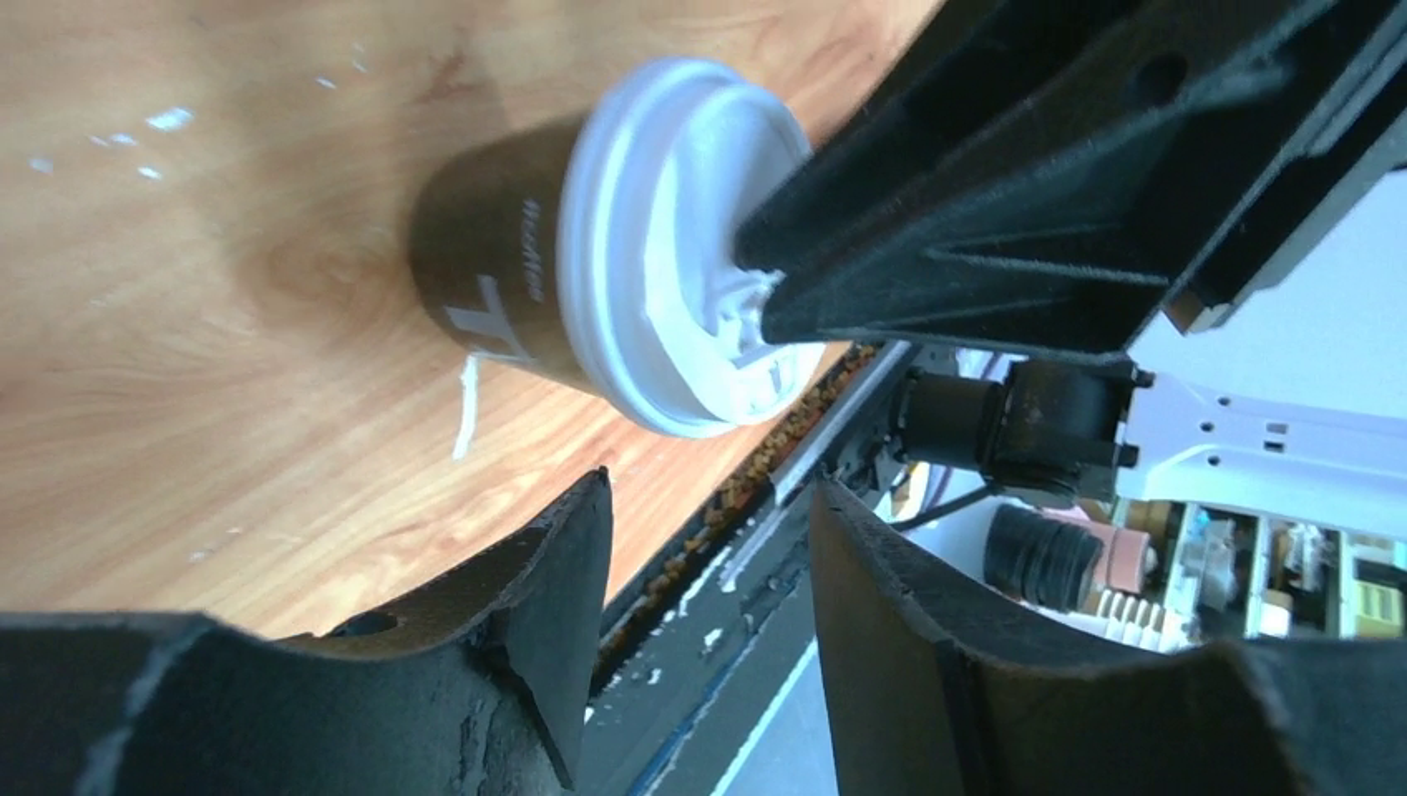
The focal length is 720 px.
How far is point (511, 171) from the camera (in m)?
0.174
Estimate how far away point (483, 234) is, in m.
0.177
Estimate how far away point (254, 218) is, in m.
0.177
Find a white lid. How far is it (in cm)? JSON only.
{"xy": [691, 145], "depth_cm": 14.5}
